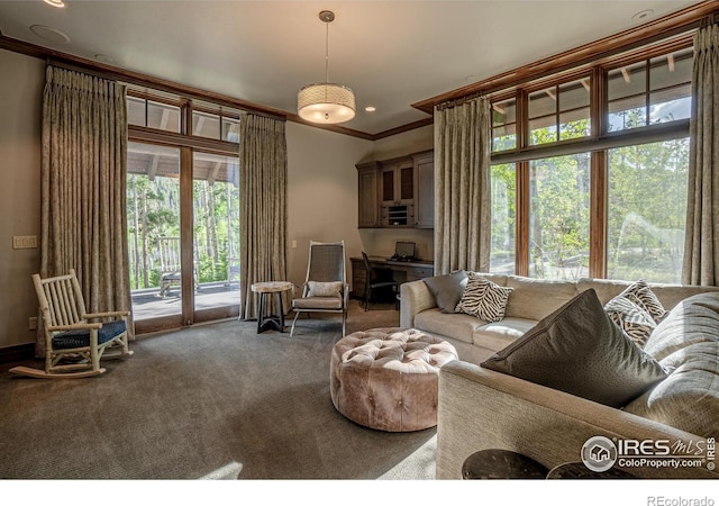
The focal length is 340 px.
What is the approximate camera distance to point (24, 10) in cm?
271

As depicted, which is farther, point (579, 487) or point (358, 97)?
point (358, 97)

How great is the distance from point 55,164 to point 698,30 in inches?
229

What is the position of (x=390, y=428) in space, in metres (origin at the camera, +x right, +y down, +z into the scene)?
(0.19, 1.06, 2.06)

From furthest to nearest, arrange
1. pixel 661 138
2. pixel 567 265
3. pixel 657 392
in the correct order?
pixel 567 265
pixel 661 138
pixel 657 392

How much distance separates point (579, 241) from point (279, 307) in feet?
11.5

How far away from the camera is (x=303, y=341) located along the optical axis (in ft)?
12.6

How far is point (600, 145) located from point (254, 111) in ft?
13.8

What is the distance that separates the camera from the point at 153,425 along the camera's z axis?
2.16 m

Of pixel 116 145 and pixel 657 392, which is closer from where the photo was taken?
pixel 657 392

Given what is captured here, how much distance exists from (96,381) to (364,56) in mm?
3793

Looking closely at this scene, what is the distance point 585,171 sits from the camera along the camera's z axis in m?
3.50

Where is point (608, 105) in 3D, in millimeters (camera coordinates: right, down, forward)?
(2453, -1456, 3363)

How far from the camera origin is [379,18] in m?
2.79

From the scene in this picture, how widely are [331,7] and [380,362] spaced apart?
265cm

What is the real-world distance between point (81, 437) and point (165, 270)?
8.32ft

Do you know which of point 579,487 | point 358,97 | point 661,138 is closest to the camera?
point 579,487

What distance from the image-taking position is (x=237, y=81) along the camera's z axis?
13.1ft

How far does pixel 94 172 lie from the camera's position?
356 centimetres

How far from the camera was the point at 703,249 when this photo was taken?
2.70 m

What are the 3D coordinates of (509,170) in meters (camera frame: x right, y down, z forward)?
(1.81, -1.00, 4.13)

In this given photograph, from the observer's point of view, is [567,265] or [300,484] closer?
[300,484]

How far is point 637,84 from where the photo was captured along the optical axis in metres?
3.21
